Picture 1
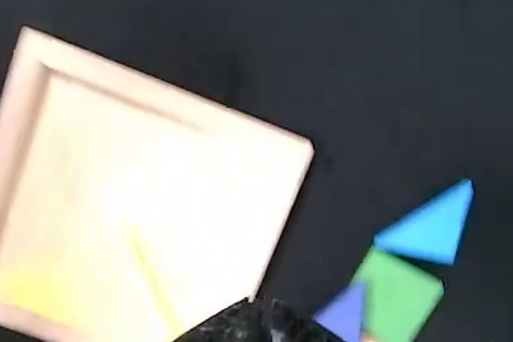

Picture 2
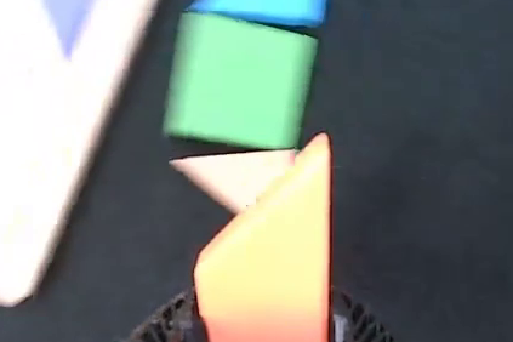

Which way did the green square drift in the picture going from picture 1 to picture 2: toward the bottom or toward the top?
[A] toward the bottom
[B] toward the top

B

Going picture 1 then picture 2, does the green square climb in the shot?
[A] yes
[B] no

A

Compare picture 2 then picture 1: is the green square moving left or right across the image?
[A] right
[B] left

A

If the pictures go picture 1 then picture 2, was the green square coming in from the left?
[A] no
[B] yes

A

